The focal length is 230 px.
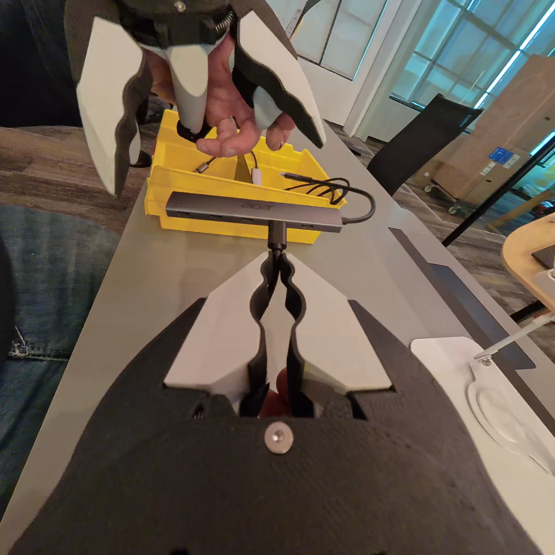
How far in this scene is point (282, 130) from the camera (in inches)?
7.78

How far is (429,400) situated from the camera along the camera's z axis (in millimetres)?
61

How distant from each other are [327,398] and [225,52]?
23.5 cm

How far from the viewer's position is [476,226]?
3.315 m

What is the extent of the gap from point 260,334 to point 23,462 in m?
0.266

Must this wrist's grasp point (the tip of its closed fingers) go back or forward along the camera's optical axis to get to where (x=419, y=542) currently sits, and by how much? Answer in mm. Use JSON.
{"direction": "back", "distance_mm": 115}

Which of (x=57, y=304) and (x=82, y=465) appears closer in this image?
(x=82, y=465)

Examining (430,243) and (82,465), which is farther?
(430,243)

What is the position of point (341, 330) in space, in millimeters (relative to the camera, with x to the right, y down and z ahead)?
(22, 19, 81)

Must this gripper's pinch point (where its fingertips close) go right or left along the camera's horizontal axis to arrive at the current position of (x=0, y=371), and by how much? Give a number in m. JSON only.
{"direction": "left", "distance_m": 0.245}

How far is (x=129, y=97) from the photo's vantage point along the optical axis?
135mm

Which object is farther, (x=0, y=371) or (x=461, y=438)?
(x=0, y=371)

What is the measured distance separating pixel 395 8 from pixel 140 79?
5873 mm

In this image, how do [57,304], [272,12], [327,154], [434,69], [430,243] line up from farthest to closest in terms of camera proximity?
[434,69], [327,154], [430,243], [57,304], [272,12]

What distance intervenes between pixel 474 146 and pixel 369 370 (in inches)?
168.63

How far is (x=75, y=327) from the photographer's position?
27.1cm

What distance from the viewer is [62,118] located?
10.79 inches

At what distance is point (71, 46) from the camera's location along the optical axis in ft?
0.406

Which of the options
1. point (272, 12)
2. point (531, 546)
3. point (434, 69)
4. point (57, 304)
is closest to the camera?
point (531, 546)

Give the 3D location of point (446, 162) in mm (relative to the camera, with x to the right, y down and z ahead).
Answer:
(2482, -1693, 3414)

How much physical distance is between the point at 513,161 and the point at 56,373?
4.345m

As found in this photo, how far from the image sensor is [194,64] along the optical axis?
0.522ft

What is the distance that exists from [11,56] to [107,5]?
0.650ft

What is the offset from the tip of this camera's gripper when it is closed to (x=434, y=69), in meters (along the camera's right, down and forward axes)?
(2.929, -3.865, 4.198)

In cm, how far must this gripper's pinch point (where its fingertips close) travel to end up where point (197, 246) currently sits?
23.5

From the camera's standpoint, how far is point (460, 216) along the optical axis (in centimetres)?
337.9

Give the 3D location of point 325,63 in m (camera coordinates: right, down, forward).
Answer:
(0.846, -3.792, 4.120)
